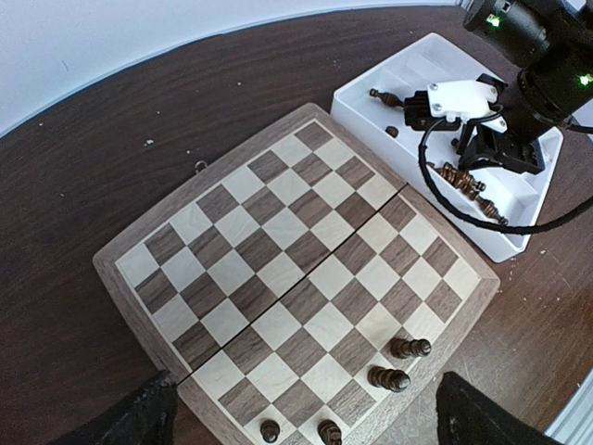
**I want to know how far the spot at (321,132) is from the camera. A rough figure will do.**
32 cm.

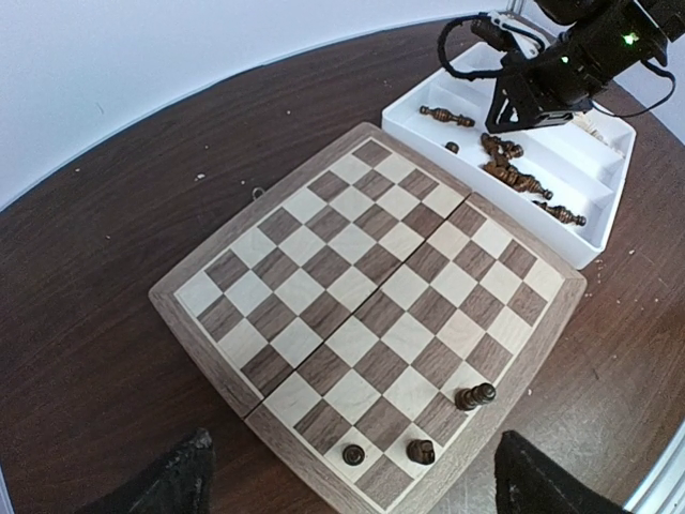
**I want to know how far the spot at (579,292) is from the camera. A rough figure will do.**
29 cm.

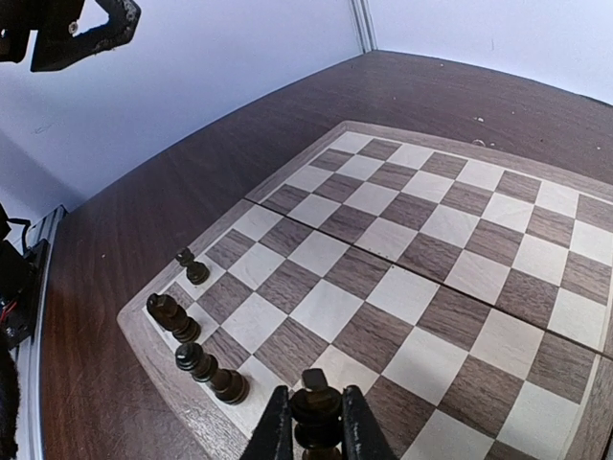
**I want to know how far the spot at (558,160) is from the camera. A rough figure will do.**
24 cm.

